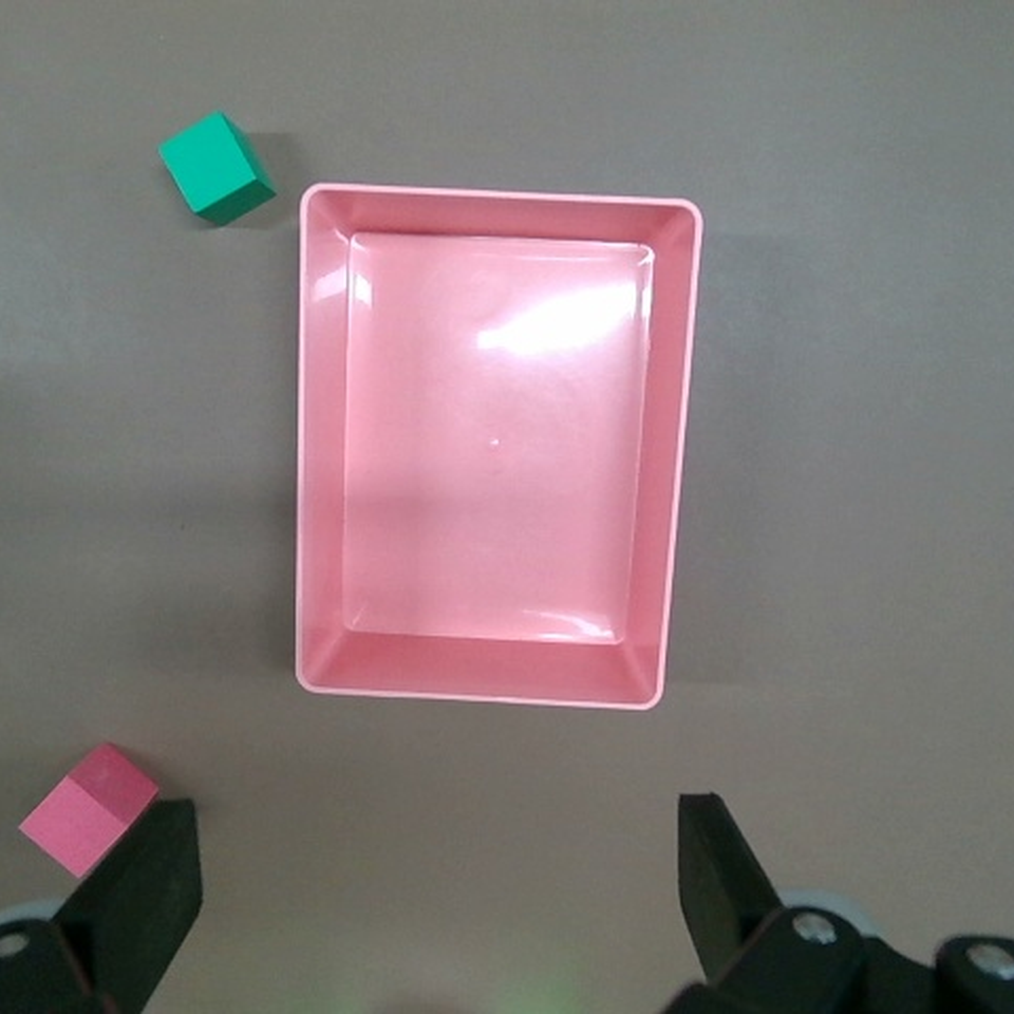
Q1. What would you say the width of the pink bin is?
A1. 24.4 cm

